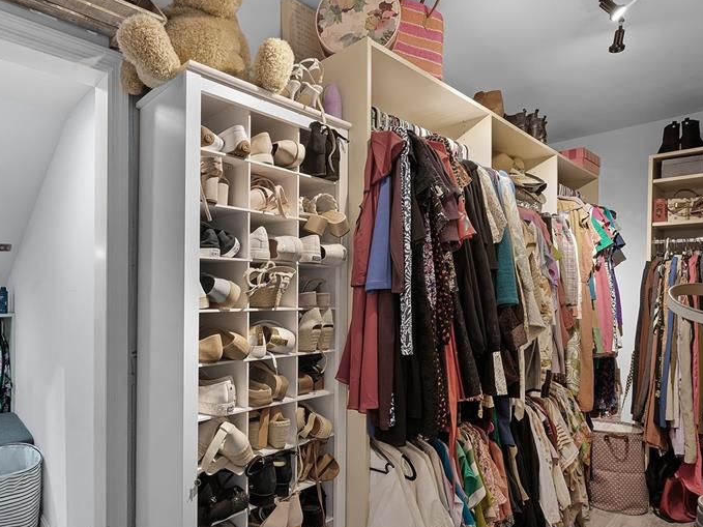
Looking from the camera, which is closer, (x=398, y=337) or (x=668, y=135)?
(x=398, y=337)

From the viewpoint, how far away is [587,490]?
3154mm

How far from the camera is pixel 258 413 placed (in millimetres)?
1427

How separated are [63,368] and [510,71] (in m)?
2.79

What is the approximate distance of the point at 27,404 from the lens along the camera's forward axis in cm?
268

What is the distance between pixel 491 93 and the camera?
258cm

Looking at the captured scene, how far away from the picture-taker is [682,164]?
333 centimetres

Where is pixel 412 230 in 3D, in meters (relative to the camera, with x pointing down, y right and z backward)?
(-0.10, 0.19, -1.56)

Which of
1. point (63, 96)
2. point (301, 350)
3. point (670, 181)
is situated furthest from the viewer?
point (670, 181)

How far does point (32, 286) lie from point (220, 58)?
2156 mm

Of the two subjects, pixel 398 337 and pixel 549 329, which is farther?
pixel 549 329

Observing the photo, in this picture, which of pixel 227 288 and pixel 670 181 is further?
pixel 670 181

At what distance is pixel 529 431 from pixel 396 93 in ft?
5.37

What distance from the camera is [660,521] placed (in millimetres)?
2998

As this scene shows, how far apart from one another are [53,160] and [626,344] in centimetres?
414

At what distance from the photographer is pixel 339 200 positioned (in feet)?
5.45

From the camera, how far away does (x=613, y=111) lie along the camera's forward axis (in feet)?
11.2

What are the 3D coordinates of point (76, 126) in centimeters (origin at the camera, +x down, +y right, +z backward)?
(-64, -129, -204)

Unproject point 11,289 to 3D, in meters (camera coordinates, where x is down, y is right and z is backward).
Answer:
(0.19, -2.46, -3.05)

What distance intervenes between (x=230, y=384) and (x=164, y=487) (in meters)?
0.35

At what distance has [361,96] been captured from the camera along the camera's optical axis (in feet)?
5.42

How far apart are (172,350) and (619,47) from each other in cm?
226

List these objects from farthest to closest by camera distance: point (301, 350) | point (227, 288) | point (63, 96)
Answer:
point (63, 96) > point (301, 350) > point (227, 288)
